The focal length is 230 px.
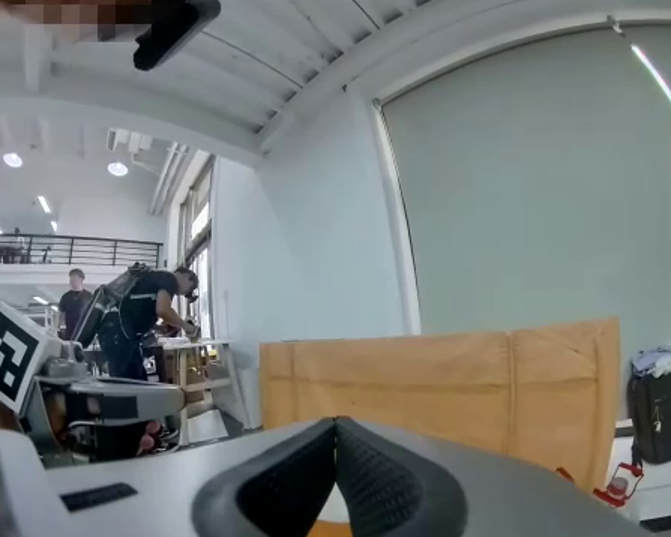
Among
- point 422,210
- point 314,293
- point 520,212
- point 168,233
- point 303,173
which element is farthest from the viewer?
point 168,233

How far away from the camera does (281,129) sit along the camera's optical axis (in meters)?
1.816

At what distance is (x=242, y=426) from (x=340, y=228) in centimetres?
172.4

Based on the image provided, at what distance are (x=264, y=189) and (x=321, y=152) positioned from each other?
71.0 centimetres

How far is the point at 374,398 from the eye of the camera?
98.0 cm

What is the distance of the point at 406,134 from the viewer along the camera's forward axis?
4.304 feet

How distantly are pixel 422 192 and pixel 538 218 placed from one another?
593 mm

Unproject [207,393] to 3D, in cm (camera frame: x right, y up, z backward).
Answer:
(-161.9, -151.7, -233.8)

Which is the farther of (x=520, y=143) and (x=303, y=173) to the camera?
(x=303, y=173)

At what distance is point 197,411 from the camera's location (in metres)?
1.868

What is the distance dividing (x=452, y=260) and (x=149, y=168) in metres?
7.301

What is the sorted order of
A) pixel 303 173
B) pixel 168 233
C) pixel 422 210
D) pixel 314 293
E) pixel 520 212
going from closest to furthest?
pixel 520 212 < pixel 422 210 < pixel 314 293 < pixel 303 173 < pixel 168 233

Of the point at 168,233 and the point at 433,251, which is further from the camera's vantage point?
the point at 168,233

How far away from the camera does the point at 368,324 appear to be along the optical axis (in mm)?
1142

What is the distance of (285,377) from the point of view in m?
1.400

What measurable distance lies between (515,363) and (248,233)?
2.203 metres

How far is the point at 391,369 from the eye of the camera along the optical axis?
37.61 inches

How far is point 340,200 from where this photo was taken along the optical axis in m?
1.382

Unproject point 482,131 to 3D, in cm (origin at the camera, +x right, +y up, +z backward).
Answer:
(75.6, 74.7, -101.4)

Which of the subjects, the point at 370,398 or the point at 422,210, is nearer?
the point at 370,398

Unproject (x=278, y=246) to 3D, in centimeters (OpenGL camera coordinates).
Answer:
(-44.2, 17.5, -175.6)

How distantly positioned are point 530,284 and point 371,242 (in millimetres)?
785

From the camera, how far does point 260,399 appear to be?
1.540m
